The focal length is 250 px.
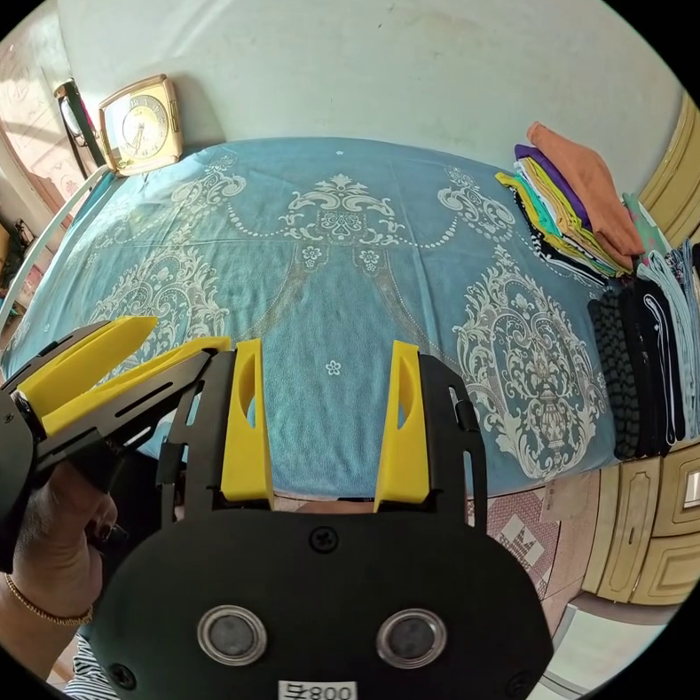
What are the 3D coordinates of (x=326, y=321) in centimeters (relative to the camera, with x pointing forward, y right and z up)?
(48.3, -4.6, 5.6)

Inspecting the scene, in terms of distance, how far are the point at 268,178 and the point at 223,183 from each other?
0.162 m

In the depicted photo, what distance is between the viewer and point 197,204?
61.6 cm

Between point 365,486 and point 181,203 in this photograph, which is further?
point 181,203

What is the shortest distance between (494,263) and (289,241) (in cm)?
53.9

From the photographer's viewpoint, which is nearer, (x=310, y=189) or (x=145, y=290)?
(x=145, y=290)

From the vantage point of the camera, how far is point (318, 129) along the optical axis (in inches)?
31.07

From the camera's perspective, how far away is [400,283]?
1.755 ft

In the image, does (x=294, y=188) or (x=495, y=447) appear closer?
(x=495, y=447)

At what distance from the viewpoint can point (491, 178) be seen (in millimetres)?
801

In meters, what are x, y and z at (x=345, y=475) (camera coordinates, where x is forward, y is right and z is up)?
(0.374, -0.004, -0.203)

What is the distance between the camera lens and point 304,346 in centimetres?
45.8

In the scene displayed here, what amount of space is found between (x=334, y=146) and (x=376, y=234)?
530 mm

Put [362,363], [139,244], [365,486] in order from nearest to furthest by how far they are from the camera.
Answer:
[365,486], [362,363], [139,244]

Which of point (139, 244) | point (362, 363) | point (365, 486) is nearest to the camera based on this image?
point (365, 486)

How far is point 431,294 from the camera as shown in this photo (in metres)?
0.530

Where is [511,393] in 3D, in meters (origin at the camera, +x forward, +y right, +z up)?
(0.450, 0.332, -0.088)

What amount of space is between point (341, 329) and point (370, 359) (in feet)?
0.267

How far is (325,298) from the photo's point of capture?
0.505 meters

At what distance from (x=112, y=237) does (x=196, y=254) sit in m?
0.443

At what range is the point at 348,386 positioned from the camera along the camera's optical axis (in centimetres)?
43.2

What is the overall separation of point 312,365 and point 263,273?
0.249 metres

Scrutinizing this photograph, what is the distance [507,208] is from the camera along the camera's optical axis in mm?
721
